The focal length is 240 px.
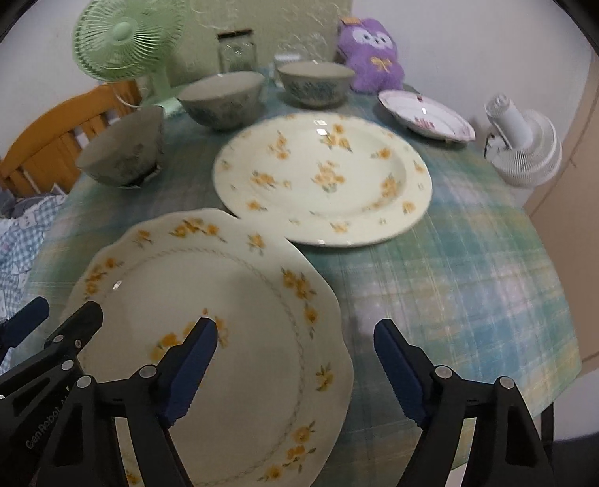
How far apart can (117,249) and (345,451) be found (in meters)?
0.219

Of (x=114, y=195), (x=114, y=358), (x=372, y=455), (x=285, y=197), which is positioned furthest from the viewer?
(x=114, y=195)

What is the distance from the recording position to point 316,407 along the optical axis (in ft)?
0.344

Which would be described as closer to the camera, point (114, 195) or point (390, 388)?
point (390, 388)

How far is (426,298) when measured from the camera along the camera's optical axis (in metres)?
0.168

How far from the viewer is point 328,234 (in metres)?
0.160

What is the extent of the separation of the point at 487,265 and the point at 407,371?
0.610 ft

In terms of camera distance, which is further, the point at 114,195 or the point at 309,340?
the point at 114,195

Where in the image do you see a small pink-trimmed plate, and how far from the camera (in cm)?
[428,113], 36.2 cm

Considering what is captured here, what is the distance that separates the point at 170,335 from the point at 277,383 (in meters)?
0.081

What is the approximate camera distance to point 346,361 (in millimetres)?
111

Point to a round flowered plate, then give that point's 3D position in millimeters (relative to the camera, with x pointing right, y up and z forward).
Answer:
[321,180], at (21, 62, 234)

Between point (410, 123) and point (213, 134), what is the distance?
0.916 ft

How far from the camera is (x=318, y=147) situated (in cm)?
26.5

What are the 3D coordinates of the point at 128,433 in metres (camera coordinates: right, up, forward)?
(-0.114, -0.124, 0.093)

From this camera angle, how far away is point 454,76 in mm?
473

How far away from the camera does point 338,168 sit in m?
0.245

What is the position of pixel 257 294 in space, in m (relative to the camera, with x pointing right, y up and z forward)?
(-0.027, -0.033, 0.154)

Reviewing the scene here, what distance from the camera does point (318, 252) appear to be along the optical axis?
0.630 feet
